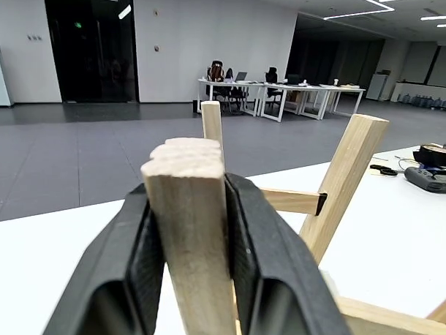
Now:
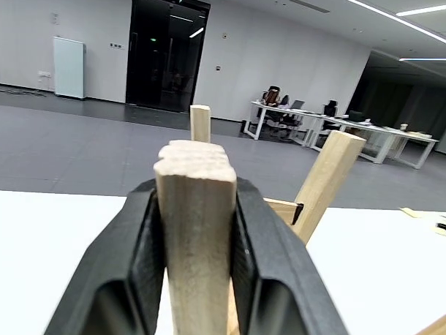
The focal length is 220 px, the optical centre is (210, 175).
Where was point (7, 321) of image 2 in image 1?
out of view
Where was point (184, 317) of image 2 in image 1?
on the gripper
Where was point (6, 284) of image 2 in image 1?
out of view
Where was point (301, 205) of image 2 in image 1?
moved
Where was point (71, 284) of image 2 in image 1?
on the gripper
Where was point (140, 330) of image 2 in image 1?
on the gripper
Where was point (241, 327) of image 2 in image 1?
on the gripper
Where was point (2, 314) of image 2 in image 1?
out of view
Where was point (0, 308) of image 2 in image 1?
out of view
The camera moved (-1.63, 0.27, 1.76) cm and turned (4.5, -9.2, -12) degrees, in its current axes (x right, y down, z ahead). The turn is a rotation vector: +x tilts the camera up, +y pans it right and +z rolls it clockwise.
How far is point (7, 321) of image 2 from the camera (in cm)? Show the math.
Same point in image 1: out of view, so can't triangulate
Depth ≈ 21.8 cm
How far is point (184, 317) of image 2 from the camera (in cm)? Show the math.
Same point in image 1: it moves with the camera, so can't triangulate
Depth ≈ 9.4 cm
